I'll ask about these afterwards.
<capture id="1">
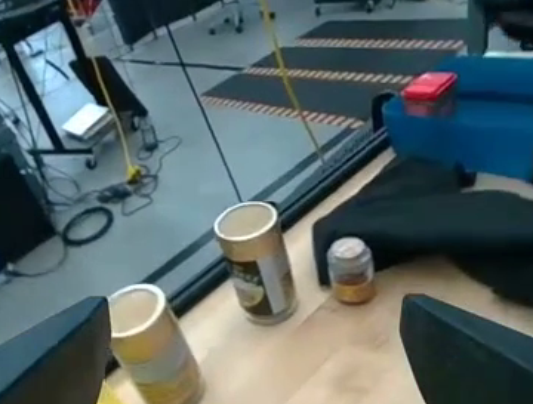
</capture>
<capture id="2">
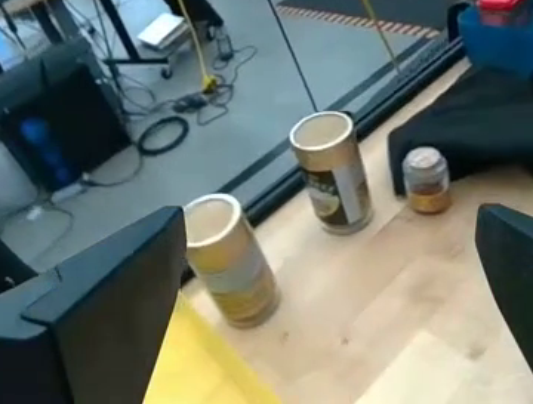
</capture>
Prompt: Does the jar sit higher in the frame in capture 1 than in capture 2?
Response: no

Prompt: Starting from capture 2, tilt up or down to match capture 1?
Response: up

